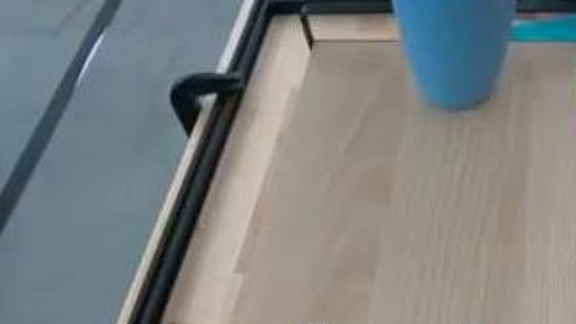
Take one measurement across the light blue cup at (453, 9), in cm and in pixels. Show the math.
True span ≈ 6.8 cm
Edges: (393, 9), (513, 9)
Span in pixels = 513 - 393 = 120 px
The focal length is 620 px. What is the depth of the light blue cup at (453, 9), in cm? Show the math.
Depth = focal length × true span / span in pixels = 620 × 6.8 / 120 = 35.1 cm
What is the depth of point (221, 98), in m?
0.656
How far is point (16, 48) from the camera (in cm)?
223.5
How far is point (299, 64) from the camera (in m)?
0.680
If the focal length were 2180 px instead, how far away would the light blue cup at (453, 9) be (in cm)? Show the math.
Depth = focal length × true span / span in pixels = 2180 × 6.8 / 120 = 123.5 cm
